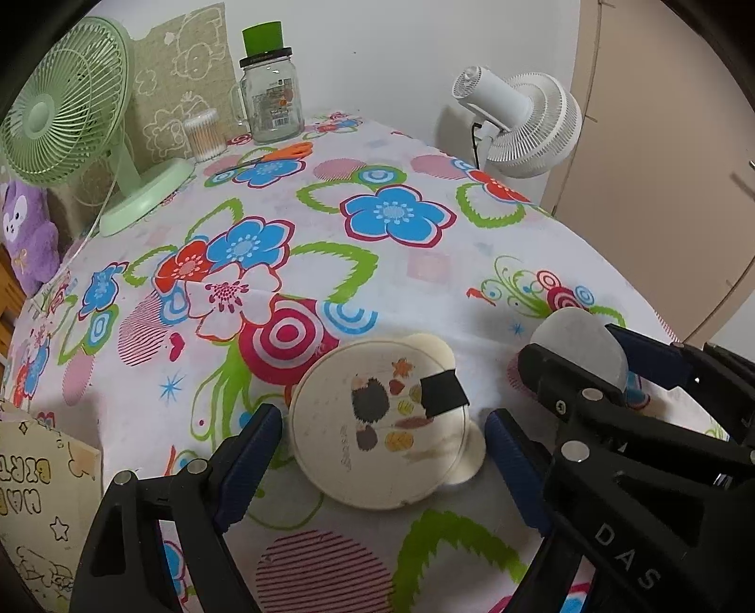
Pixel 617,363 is 1.1 inches above the table.
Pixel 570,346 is 1.1 inches above the table.
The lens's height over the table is 4.7 inches.
